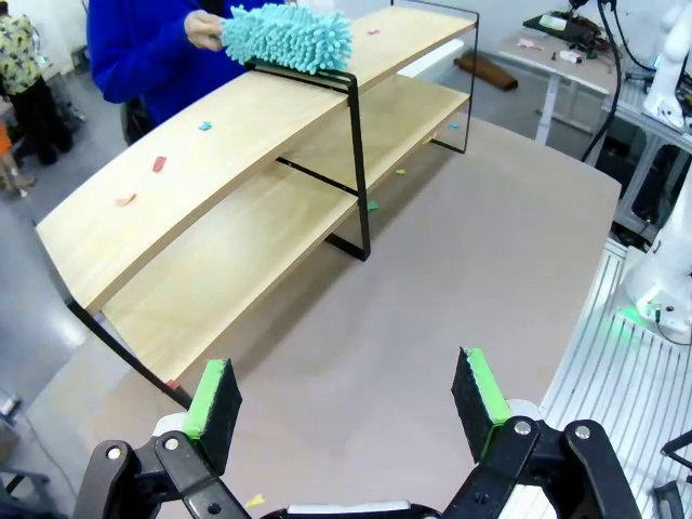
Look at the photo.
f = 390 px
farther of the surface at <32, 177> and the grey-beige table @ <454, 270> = surface at <32, 177>
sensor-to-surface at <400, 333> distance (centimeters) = 64.0
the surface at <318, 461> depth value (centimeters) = 52.1
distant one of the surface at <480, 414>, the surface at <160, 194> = surface at <160, 194>
